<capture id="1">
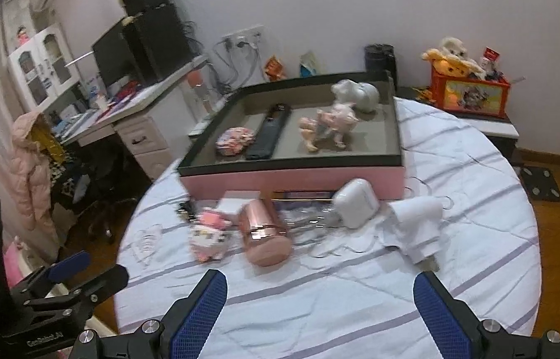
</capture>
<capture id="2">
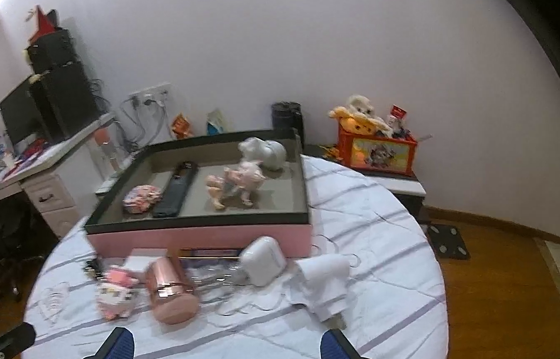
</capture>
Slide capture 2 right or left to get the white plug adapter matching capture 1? right
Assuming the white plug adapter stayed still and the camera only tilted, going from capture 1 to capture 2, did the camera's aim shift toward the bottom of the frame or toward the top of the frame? toward the top of the frame
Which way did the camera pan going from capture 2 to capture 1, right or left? left
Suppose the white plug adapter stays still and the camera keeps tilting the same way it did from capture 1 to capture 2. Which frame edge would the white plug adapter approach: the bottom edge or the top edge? the bottom edge
